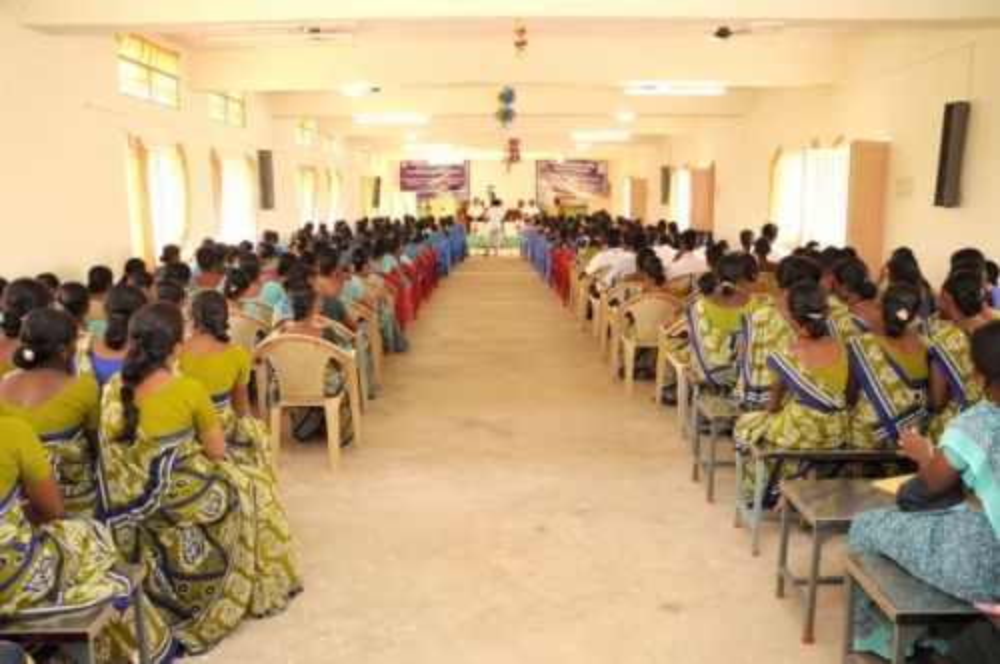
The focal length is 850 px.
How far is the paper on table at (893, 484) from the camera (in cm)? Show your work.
Edge pixels: (871, 483), (915, 476)
True size: about 15.1 cm
Size in the image = sqrt((915 - 871)^2 + (483 - 476)^2) = 45 px
Depth = focal length * true size / size in the image = 850 * 15.1 / 45 = 285.2 cm
